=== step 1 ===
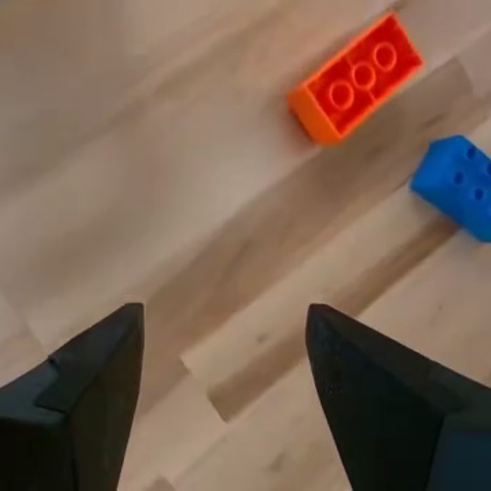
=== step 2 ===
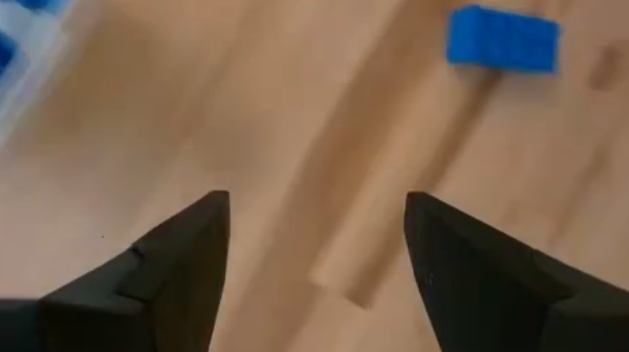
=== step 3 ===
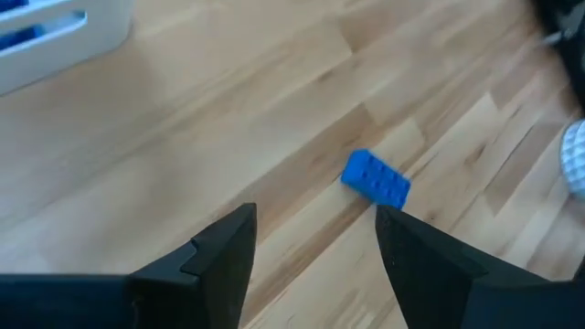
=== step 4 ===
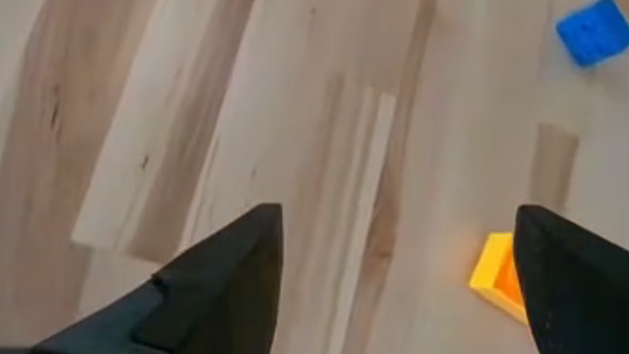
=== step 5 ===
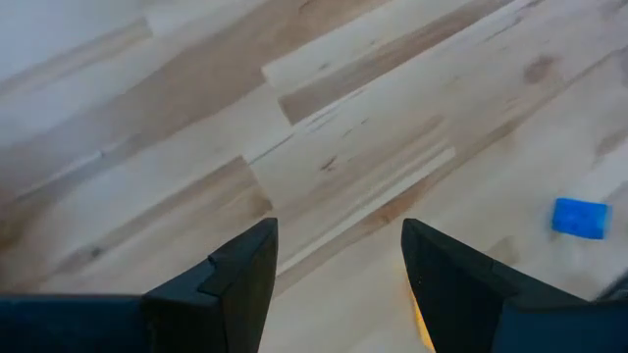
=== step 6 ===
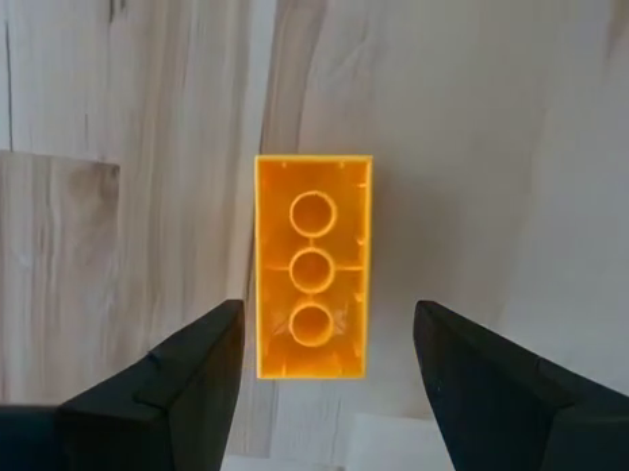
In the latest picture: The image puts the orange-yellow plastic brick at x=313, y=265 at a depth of 0.122 metres.
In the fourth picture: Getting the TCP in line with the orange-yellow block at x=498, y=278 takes 0.061 metres to the right and 0.116 metres down.
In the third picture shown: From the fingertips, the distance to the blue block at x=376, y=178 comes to 0.168 metres.
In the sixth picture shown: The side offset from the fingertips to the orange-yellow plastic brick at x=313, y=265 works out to 0.006 metres to the left.
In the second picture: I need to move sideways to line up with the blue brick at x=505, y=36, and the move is 0.119 metres to the right.
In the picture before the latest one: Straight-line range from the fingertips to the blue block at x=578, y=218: 0.282 metres.
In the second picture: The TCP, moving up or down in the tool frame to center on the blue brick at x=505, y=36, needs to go 0.021 metres up.
